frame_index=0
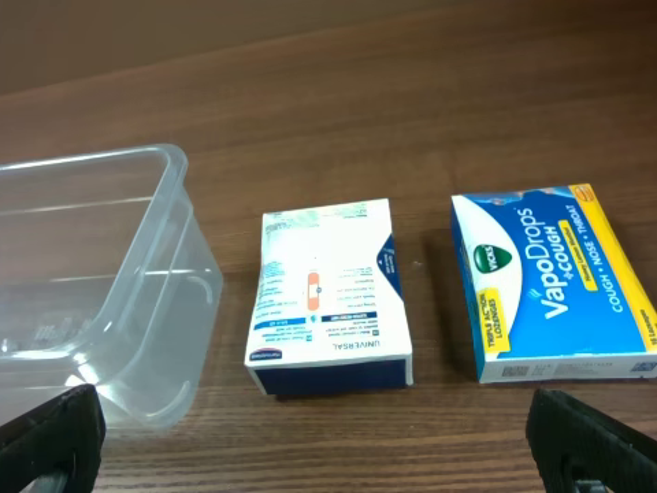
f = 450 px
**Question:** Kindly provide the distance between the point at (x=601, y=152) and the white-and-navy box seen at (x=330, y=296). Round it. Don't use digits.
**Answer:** Twenty-four centimetres.

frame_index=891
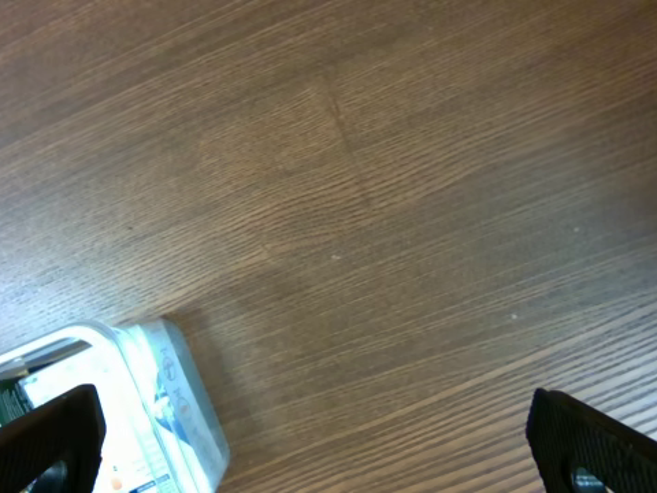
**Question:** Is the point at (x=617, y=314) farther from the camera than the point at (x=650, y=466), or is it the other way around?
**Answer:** The point at (x=617, y=314).

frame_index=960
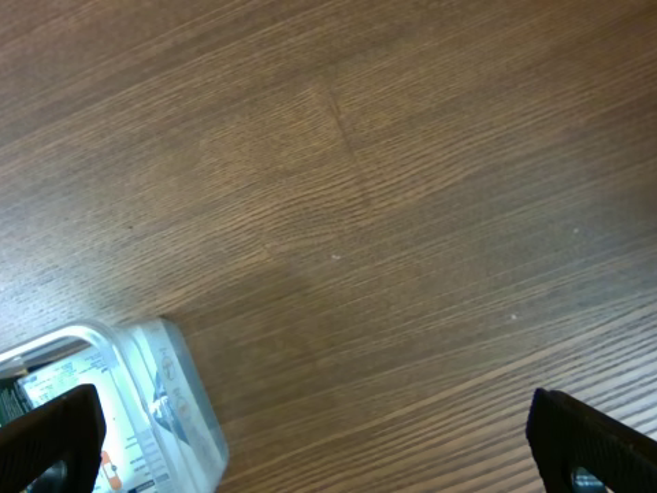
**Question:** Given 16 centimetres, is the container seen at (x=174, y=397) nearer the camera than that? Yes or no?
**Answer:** No.

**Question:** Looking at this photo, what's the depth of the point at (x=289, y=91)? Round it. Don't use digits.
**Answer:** Thirty centimetres.

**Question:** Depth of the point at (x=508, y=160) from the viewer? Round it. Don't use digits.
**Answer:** Twenty-nine centimetres.

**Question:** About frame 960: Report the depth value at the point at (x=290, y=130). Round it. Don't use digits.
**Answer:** Thirty centimetres.

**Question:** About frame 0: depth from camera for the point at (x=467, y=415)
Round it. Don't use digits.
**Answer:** Twenty-two centimetres.

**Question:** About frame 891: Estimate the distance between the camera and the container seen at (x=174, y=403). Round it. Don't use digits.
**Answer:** Twenty-six centimetres.

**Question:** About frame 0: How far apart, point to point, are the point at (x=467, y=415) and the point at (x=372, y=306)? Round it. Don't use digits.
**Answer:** Seven centimetres.

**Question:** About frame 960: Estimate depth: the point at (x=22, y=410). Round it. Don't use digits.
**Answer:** Twenty-five centimetres.

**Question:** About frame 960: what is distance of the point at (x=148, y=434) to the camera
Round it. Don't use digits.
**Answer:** Twenty-five centimetres.

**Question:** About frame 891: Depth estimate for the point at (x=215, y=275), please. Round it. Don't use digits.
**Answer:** Thirty centimetres.

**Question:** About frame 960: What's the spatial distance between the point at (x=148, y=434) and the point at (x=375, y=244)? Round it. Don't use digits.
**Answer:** Eighteen centimetres.

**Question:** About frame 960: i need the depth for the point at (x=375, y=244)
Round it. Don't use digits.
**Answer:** Twenty-nine centimetres.

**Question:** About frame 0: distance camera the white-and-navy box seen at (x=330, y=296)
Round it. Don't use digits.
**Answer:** Twenty-three centimetres.

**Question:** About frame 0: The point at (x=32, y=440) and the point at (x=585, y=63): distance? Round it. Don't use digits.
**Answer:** Forty-nine centimetres.

